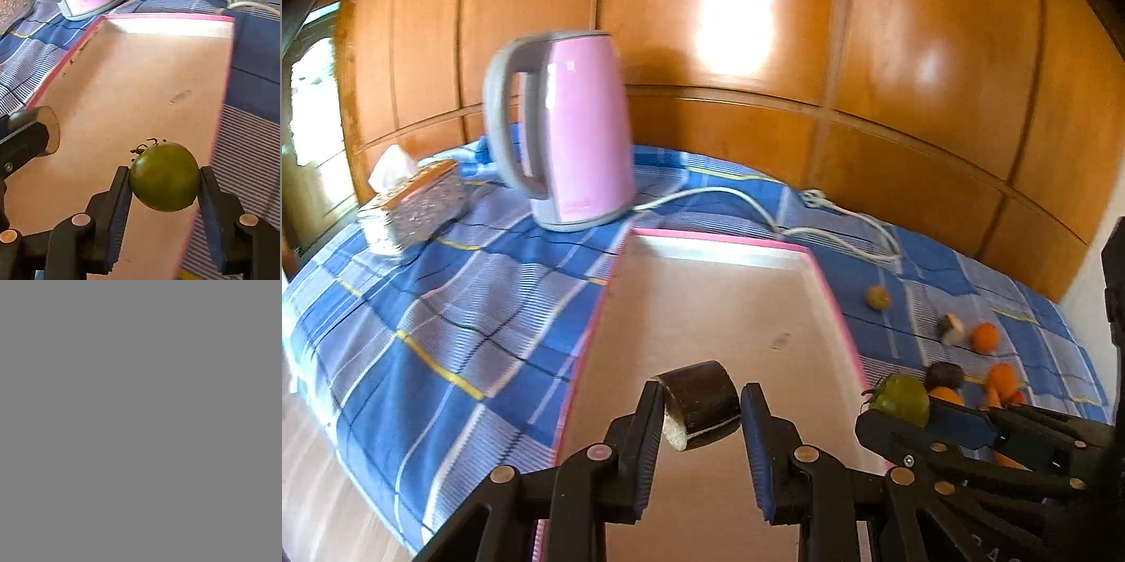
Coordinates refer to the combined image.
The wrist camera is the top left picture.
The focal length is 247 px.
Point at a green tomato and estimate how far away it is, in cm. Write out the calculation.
Pixel: (165, 176)
Edges: (129, 173), (200, 177)
Span in the image = sqrt((200 - 129)^2 + (177 - 173)^2) = 71 px
Actual span ≈ 3.3 cm
Distance = focal length * actual span / span in the image = 247 * 3.3 / 71 = 11.5 cm
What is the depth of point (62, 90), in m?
0.27
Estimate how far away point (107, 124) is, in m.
0.23
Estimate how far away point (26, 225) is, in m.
0.18
